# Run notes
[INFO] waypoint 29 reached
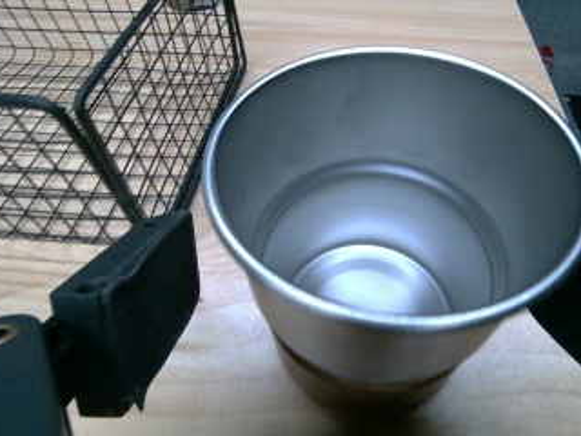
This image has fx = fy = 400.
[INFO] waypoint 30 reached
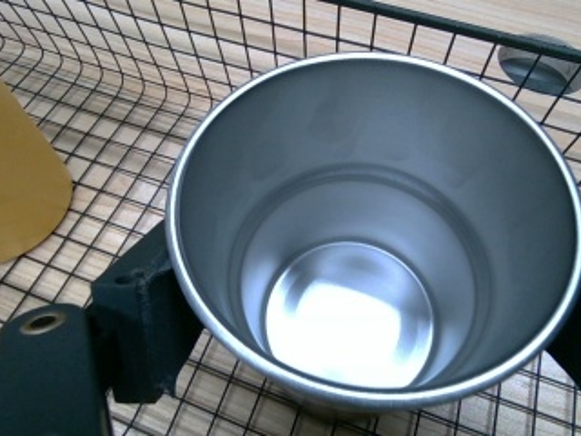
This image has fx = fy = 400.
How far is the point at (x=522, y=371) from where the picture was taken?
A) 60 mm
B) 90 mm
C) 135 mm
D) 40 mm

C) 135 mm

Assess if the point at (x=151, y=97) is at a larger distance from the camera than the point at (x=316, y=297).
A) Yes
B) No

A) Yes

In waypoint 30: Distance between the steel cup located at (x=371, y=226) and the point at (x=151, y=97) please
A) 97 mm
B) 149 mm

B) 149 mm

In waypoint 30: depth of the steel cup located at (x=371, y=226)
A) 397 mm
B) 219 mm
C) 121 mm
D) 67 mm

C) 121 mm

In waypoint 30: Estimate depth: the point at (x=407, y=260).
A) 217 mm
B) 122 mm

B) 122 mm

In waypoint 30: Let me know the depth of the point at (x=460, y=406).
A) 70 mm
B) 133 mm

B) 133 mm

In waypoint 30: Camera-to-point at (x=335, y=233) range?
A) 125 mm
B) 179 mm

A) 125 mm

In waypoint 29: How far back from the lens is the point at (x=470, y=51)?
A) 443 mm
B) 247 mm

B) 247 mm

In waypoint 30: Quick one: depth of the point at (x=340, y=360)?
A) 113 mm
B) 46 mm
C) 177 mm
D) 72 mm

A) 113 mm

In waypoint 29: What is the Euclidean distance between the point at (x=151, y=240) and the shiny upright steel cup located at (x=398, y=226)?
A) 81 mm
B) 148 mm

A) 81 mm

